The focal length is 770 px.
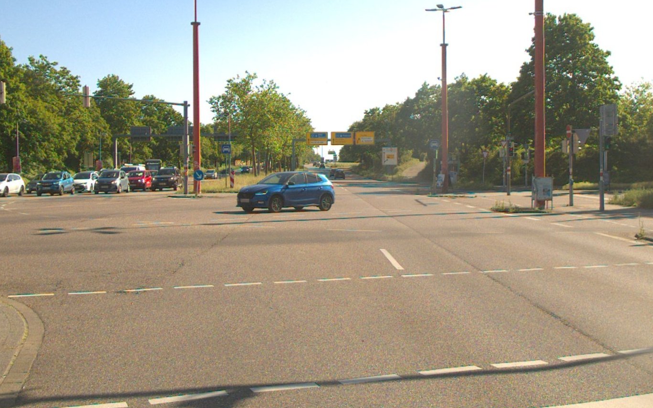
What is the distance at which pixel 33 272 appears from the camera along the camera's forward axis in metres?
11.8

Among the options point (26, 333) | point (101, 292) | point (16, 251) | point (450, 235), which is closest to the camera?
point (26, 333)

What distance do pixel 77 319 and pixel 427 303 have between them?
4027mm

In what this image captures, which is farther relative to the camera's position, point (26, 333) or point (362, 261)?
point (362, 261)

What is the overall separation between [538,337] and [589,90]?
59.9m

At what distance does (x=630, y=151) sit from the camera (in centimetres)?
6824

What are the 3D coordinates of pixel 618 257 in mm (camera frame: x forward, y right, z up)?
(14324, 5379, -931)

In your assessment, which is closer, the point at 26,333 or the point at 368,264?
the point at 26,333

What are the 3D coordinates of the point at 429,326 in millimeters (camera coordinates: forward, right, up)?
(7860, 1040, -1178)

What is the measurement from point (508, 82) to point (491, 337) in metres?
69.8

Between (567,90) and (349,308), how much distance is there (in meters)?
57.7

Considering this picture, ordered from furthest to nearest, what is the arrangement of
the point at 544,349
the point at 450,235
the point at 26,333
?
1. the point at 450,235
2. the point at 26,333
3. the point at 544,349

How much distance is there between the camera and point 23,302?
9.31 m

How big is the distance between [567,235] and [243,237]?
306 inches

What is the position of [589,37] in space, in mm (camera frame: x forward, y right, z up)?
(66528, 22744, 13692)

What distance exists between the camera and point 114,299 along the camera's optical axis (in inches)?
373

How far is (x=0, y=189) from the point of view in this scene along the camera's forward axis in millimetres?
48492

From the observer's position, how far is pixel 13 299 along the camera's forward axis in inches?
372

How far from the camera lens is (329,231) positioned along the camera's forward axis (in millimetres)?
19543

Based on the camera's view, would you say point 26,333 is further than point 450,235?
No

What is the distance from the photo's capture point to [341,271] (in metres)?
12.1

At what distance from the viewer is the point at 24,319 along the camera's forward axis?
826 cm

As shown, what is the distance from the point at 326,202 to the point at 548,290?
19518 millimetres
